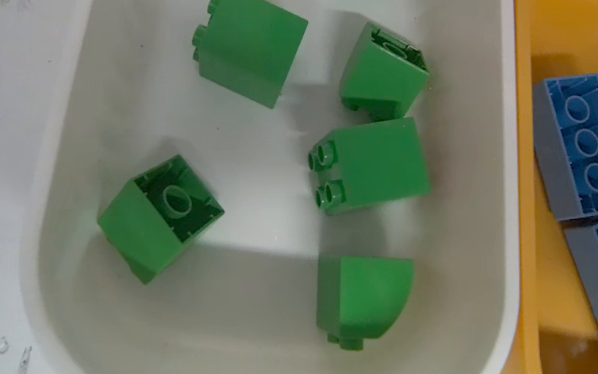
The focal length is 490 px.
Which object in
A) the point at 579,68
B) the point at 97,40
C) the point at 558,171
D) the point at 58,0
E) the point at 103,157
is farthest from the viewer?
the point at 579,68

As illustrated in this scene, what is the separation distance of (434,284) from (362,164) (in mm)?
58

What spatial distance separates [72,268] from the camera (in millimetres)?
174

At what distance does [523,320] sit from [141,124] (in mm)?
168

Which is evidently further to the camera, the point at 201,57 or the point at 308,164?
the point at 308,164

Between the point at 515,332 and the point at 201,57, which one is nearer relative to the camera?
the point at 515,332

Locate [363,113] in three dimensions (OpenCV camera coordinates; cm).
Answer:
(3.2, -3.5, 24.4)

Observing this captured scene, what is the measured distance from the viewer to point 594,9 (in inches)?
11.04

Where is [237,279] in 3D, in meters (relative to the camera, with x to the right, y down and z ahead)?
(-0.027, 0.036, 0.221)

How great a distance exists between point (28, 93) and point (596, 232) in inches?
10.63

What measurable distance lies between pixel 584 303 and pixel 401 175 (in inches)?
4.75

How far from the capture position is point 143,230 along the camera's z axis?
0.628 feet

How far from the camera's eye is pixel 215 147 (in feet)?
0.743

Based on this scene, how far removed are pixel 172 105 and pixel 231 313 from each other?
0.090 meters

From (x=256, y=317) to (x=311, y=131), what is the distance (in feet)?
0.270

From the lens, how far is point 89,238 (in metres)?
0.196

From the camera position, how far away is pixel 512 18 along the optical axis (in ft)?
0.645

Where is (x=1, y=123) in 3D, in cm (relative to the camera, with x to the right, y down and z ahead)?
(-13.1, -2.6, 21.1)

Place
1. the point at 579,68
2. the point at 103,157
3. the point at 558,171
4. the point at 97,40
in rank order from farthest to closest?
the point at 579,68 → the point at 558,171 → the point at 103,157 → the point at 97,40

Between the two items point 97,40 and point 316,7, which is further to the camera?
point 316,7

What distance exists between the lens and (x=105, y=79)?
0.623 feet

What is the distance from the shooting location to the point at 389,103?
0.750 ft

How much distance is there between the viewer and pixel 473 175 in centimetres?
20.4
